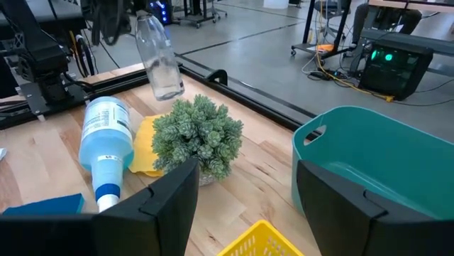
> Would turning the camera right swing it toward or away from the teal bin at column 372, row 149?
Toward
> If you push the blue sponge at column 67, row 205 sideways from its right side, as seen from the camera, does it move away from the gripper or toward the gripper?
Away from the gripper
